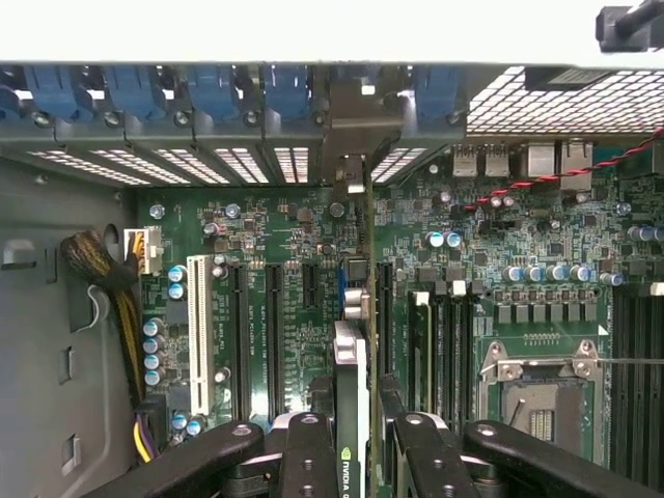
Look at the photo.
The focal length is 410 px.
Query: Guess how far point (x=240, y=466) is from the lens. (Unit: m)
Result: 0.093 m
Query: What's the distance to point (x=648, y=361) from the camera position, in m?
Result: 0.213 m
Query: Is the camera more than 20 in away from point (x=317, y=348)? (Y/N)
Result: N
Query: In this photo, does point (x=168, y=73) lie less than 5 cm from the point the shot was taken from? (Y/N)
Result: N
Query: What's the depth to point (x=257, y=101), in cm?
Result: 11.9 cm
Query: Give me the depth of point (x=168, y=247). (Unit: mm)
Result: 227 mm
